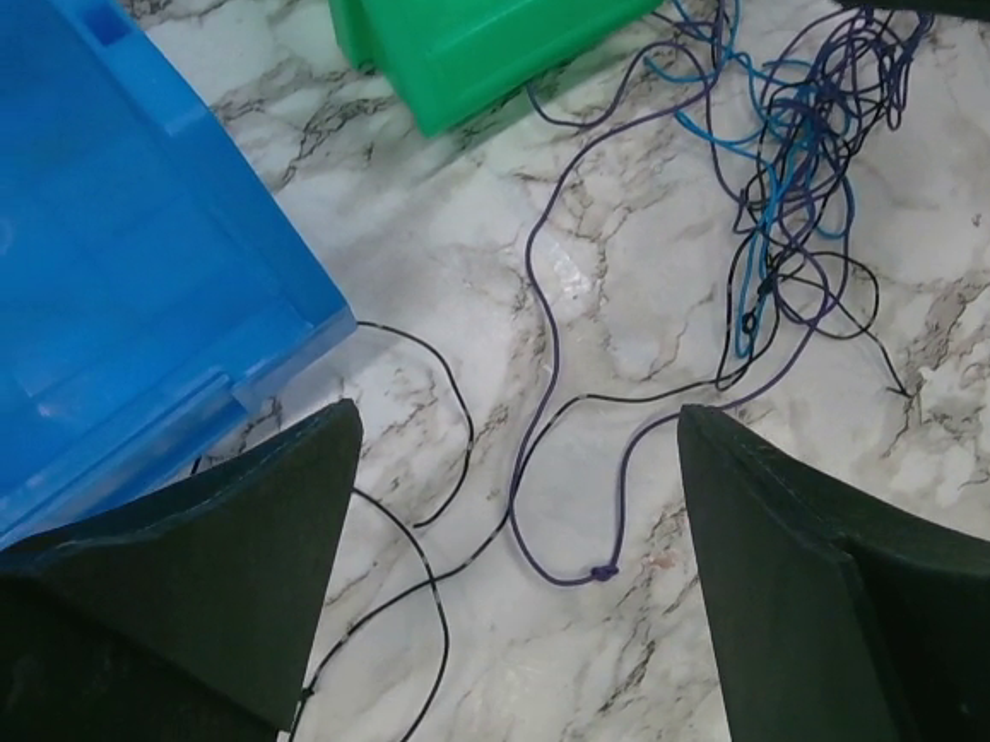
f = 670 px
Q: How much do the fingers need to go left or right to get in line with the blue bin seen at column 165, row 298?
Options: left: 13.2 centimetres | right: 13.2 centimetres
A: left: 13.2 centimetres
Q: What forward distance along the gripper's pointing direction separates the fingertips from the blue bin?
Options: 15.0 centimetres | 8.3 centimetres
A: 8.3 centimetres
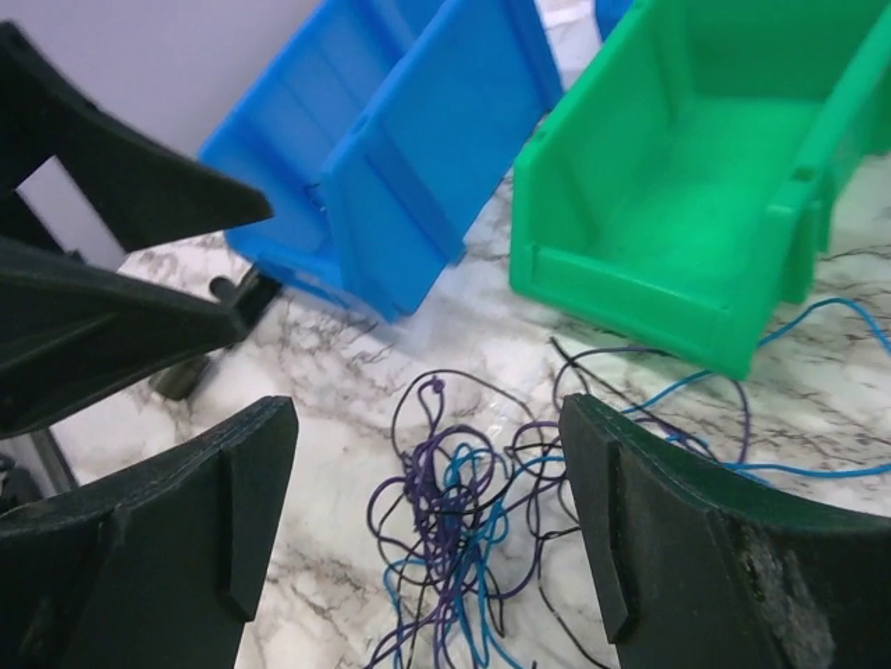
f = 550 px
Q: How much do the fingers need to go left or right to get in line with the blue bin seen at column 382, row 128?
Options: left: 2.7 centimetres | right: 2.7 centimetres
A: left: 2.7 centimetres
Q: What forward distance along the gripper's pointing direction separates the fingertips from the green bin seen at column 678, row 184?
Options: 11.4 centimetres | 17.5 centimetres
A: 17.5 centimetres
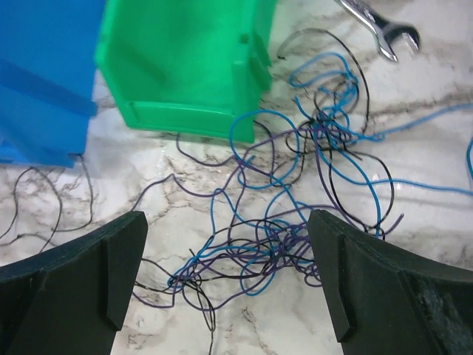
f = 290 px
Q: How much do the fingers need to go left or right to get in line with the blue bin seen at column 48, row 36?
Options: left: 16.2 centimetres | right: 16.2 centimetres
A: left: 16.2 centimetres
Q: What forward distance along the gripper's pointing direction separates the fingertips from the silver wrench?
Options: 30.5 centimetres | 15.6 centimetres
A: 15.6 centimetres
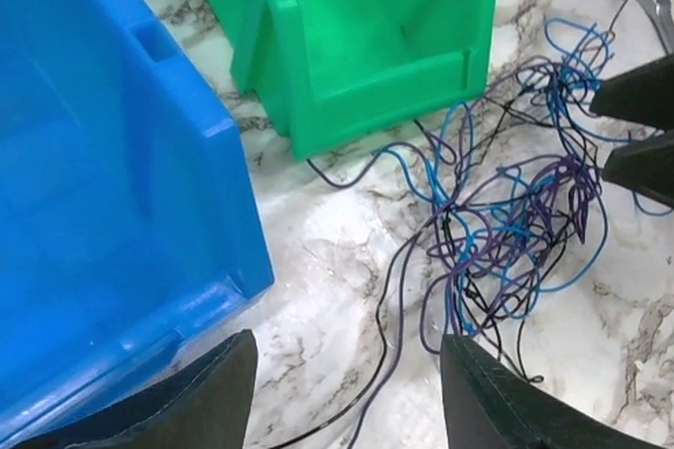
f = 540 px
Q: How much do the fingers need to go left or right to get in line with the blue bin seen at column 99, row 237?
Options: right: 11.1 centimetres | left: 11.1 centimetres
A: left: 11.1 centimetres
Q: What forward distance along the gripper's pointing direction separates the fingertips from the green bin seen at column 358, row 41?
Options: 14.4 centimetres | 22.3 centimetres
A: 22.3 centimetres
